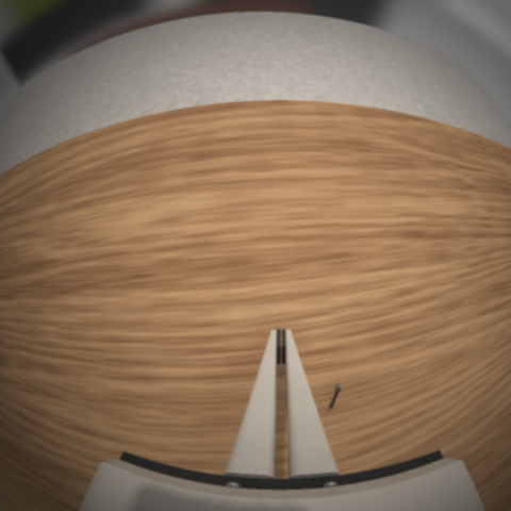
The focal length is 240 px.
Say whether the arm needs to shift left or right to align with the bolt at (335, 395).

Right

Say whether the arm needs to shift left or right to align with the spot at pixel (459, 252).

Right

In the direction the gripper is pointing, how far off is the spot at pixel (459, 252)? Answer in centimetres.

6.5 cm

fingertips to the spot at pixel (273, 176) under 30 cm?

Yes

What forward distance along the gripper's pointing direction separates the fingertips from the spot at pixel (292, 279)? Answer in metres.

0.035 m

